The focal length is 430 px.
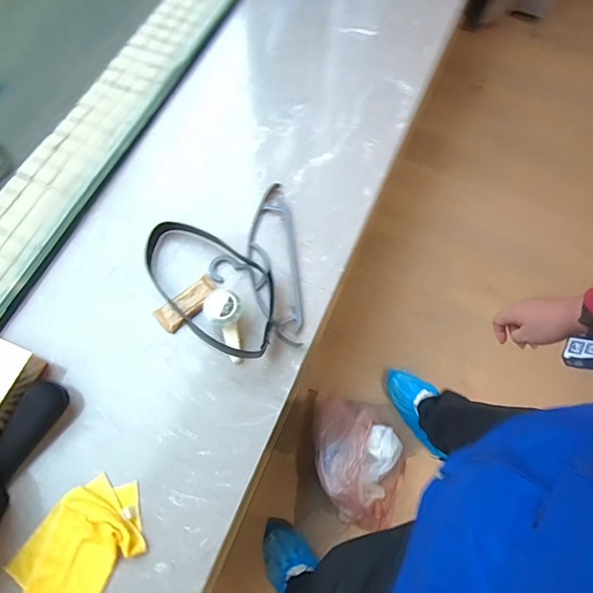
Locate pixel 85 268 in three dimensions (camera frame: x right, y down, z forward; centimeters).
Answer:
(-45.9, -6.0, 92.5)

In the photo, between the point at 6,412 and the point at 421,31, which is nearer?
the point at 6,412

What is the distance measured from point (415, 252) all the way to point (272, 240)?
23.68 inches

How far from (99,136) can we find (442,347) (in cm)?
111.1

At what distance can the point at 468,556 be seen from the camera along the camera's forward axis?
0.30m

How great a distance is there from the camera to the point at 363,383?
4.037 feet

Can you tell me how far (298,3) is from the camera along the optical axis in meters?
1.30

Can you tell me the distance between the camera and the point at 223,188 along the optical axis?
1.07m

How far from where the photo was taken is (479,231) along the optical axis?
1.46m

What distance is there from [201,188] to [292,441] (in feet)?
2.28

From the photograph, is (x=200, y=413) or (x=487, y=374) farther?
(x=487, y=374)

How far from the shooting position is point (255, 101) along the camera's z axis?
44.20 inches

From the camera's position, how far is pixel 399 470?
44.13 inches

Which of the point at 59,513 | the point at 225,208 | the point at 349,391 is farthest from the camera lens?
the point at 349,391

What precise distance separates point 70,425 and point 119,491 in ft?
0.55

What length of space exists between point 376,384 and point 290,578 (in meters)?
0.53

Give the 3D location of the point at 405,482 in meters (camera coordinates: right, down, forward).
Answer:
(0.284, 0.485, 1.110)

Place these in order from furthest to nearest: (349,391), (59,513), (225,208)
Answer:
1. (349,391)
2. (225,208)
3. (59,513)

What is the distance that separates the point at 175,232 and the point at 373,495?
0.79m

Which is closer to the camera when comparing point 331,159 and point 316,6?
point 331,159

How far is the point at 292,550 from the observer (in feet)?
3.33

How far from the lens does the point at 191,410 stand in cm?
85.4

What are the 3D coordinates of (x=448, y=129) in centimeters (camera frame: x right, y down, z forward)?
(56.0, -61.8, 157.6)
